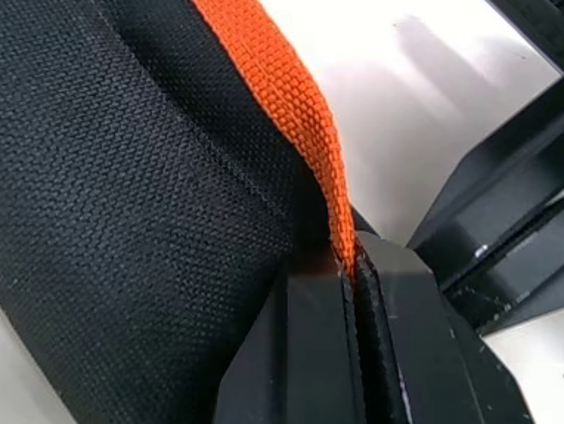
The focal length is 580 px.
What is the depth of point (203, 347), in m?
0.087
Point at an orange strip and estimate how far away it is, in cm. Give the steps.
Pixel: (248, 36)
Endpoints: (230, 56), (278, 27)
Size in the image = √((278 - 230)² + (56 - 27)²) = 56 px
Real size ≈ 1.0 cm
Distance from the camera = focal length · real size / size in the image = 580 · 1.0 / 56 = 10.4 cm
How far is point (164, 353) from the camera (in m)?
0.085
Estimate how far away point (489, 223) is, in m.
0.106
